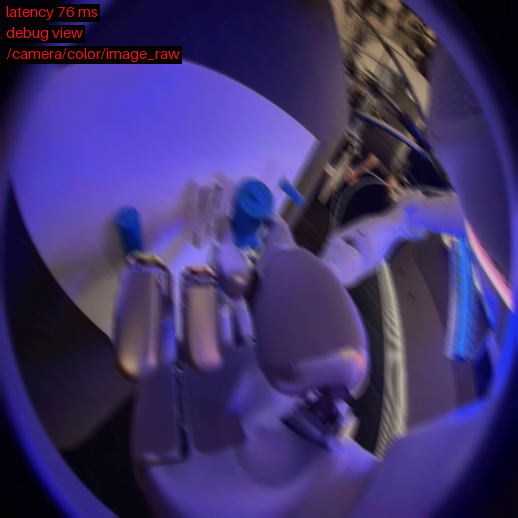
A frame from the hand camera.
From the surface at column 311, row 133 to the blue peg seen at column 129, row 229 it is 0.285 metres.
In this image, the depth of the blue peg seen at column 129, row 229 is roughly 0.065 metres.
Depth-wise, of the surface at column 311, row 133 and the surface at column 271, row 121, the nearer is the surface at column 271, row 121.
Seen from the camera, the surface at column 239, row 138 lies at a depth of 0.110 metres.
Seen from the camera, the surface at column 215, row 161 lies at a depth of 0.109 metres.
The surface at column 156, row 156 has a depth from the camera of 0.067 metres.
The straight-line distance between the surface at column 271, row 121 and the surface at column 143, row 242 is 0.149 metres.
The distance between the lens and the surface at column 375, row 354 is 1.270 metres.
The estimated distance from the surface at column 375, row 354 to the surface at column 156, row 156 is 2.184 metres.
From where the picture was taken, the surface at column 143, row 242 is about 0.094 metres away.
